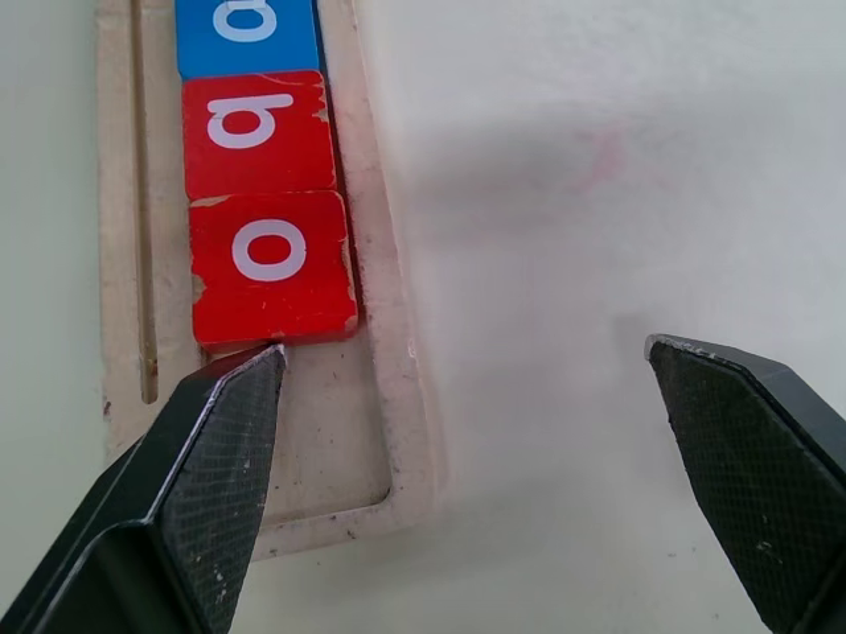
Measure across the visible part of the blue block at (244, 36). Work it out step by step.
Real span: about 3.1 cm
Opposite edges: (178, 40), (315, 33)
Span in the image = sqrt((315 - 178)^2 + (40 - 33)^2) = 137 px
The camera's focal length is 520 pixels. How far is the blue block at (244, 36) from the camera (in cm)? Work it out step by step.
Depth = focal length * real span / span in the image = 520 * 3.1 / 137 = 11.8 cm
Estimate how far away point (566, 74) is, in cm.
14.1
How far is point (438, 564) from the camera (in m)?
0.100
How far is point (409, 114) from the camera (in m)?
0.131
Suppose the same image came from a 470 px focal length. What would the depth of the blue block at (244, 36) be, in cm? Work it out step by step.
Depth = focal length * real span / span in the image = 470 * 3.1 / 137 = 10.6 cm
